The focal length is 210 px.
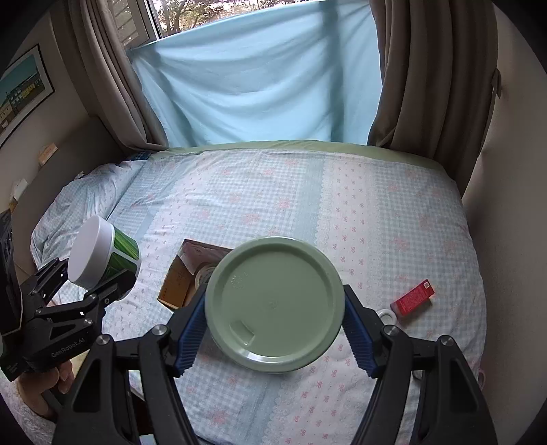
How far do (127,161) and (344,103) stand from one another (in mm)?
1248

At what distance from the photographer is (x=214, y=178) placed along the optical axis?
2.521 feet

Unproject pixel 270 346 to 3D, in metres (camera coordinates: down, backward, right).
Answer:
(0.047, -0.078, -0.002)

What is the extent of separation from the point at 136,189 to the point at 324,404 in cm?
112.9

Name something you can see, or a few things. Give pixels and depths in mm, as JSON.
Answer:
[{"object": "red carton", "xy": [414, 298], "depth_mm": 369}, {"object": "pale green lid", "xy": [275, 301], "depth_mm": 86}, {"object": "cardboard box", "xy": [181, 279], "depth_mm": 489}]

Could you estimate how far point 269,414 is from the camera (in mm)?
318

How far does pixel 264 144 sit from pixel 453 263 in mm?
818

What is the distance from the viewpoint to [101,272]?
0.12 metres

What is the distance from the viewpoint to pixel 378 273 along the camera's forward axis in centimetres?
45.7

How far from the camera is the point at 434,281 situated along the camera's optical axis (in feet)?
1.32

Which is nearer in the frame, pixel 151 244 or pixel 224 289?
pixel 224 289

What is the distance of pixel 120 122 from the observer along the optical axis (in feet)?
2.58

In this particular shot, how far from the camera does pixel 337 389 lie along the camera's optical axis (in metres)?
0.33

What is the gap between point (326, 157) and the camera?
70.8 cm

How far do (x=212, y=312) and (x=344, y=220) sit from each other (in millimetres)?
526

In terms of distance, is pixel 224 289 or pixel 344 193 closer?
pixel 224 289

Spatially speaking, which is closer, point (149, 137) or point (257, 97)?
point (257, 97)

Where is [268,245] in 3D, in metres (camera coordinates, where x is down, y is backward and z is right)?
(0.005, -0.095, -0.003)
